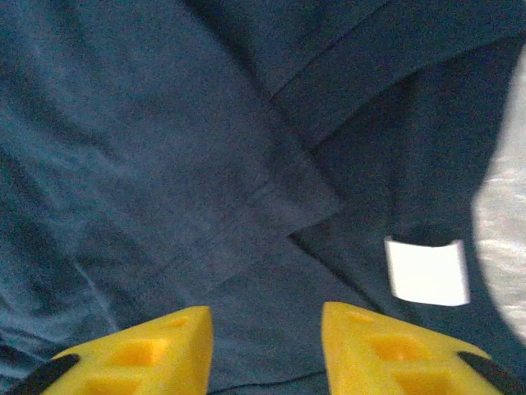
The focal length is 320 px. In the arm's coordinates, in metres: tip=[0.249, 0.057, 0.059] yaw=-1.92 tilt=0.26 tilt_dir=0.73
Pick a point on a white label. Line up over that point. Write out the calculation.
White label: pixel (427, 272)
Where the gripper would land: (290, 251)
Error right in the picture: about 0.054 m
Error up in the picture: about -0.006 m
Picture right, in the arm's axes = (cos(yaw), sin(yaw)) = (cos(-1.92), sin(-1.92)) = (-0.342, -0.940)
Picture up, in the arm's axes = (-sin(yaw), cos(yaw)) = (0.940, -0.342)
Move = error right * picture right + error up * picture up = 0.054 * (-0.342, -0.940) + (-0.006) * (0.940, -0.342) = (-0.024, -0.049) m
New position = tip + move = (0.249, 0.057) + (-0.024, -0.049) = (0.225, 0.008) m
Length of the move = sqrt((-0.024)^2 + (-0.049)^2) = 0.055 m
Lined up to begin with (within 0.02 m)? 0.055 >= 0.02, so no
